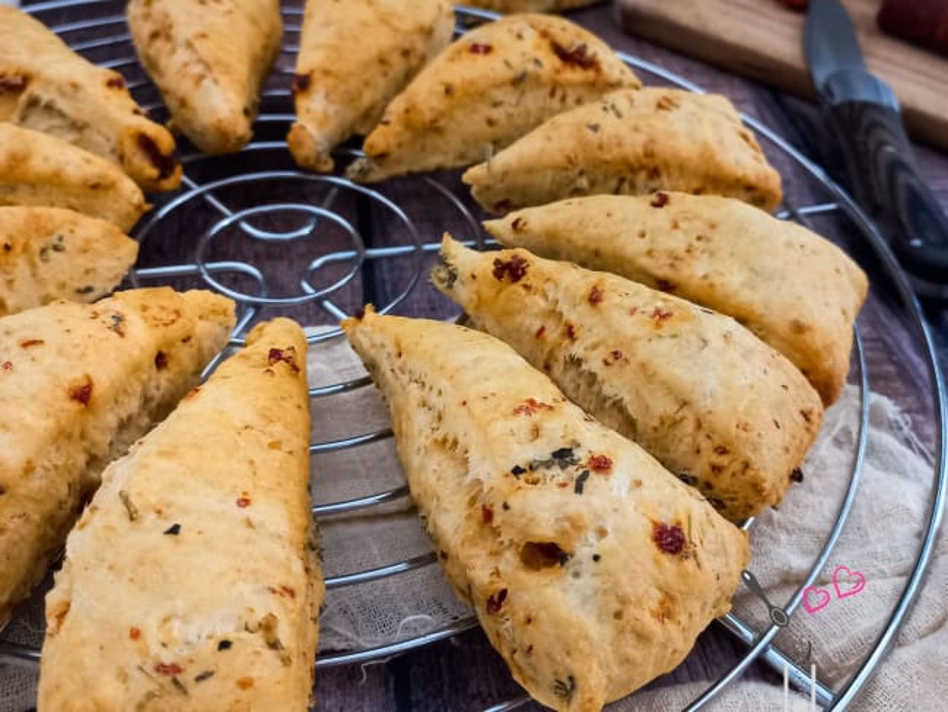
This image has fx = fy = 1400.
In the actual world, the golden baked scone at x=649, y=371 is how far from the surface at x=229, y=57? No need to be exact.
160 mm

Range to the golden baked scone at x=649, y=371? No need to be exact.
317 mm

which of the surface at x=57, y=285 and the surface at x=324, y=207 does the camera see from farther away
The surface at x=324, y=207

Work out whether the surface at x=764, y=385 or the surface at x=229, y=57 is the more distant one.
The surface at x=229, y=57

